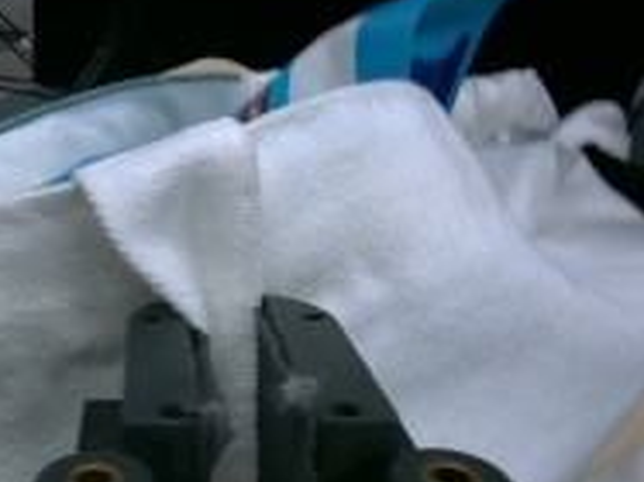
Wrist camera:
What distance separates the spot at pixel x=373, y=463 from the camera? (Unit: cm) about 8.0 cm
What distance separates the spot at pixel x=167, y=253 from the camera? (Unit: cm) about 11.8 cm
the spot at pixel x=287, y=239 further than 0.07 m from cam yes
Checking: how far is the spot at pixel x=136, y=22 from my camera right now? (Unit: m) about 1.400 m
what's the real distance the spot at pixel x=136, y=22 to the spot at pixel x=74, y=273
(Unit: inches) about 54.2 in
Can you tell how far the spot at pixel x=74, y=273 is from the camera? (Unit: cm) about 12.5 cm
